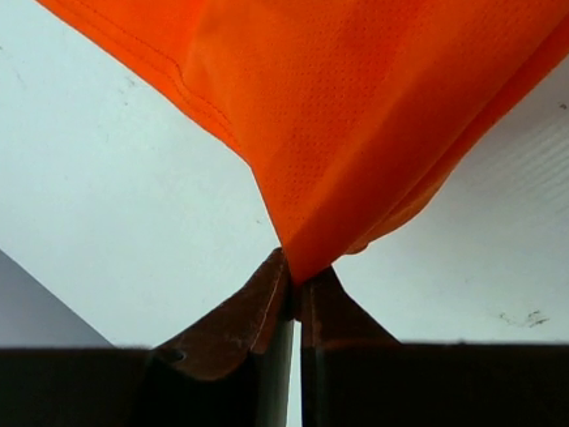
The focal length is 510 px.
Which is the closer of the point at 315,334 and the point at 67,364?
the point at 67,364

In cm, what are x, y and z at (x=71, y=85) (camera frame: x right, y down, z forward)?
(-9.9, -6.0, 24.3)

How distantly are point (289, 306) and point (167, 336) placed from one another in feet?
0.79

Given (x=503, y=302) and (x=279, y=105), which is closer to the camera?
(x=279, y=105)

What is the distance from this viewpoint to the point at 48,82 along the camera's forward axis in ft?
0.82

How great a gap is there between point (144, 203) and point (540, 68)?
20.3 centimetres

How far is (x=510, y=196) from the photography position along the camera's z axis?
16.1 cm

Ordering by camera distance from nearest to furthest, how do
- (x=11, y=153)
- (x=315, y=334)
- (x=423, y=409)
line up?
(x=423, y=409) < (x=315, y=334) < (x=11, y=153)

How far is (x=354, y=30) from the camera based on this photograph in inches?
5.22

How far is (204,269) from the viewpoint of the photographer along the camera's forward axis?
276mm

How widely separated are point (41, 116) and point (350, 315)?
0.23 meters

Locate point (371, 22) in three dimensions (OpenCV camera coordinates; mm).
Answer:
(23, -50, 130)

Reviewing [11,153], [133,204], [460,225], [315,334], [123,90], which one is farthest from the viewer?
[11,153]

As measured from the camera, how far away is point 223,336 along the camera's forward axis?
0.278 ft

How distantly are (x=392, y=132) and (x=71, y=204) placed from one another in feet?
0.77

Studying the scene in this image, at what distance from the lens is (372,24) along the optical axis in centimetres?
13.0

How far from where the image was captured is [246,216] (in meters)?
0.23

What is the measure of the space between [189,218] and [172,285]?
0.06 metres

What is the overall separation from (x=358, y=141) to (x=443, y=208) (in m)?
0.06

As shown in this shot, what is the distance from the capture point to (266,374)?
82 mm

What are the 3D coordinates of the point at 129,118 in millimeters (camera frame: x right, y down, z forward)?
(-70, -43, 236)

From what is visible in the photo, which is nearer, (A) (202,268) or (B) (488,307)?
(B) (488,307)

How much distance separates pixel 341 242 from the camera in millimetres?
131
